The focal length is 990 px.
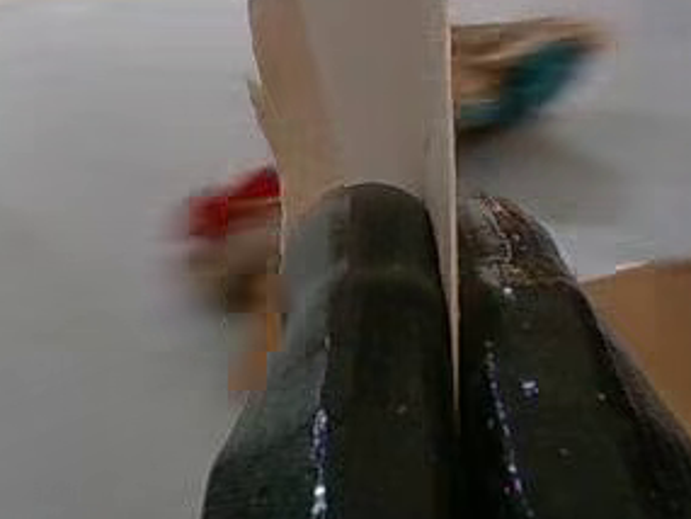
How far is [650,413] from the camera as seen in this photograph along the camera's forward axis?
6.7 cm

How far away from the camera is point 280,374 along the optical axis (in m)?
0.070

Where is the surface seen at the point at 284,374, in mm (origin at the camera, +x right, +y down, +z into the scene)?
(-4, 8, 69)

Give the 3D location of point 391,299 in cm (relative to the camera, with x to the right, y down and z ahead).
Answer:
(0.3, 0.3, 7.2)

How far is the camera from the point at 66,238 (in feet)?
1.339

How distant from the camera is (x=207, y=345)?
1.073 feet

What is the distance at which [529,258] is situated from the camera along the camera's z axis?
79 millimetres

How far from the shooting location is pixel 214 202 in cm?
36.3

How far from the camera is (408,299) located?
0.073 m

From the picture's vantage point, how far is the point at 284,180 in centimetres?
16.4

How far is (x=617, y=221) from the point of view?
1.159ft

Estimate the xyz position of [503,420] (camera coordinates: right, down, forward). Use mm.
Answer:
(10, 10, 65)
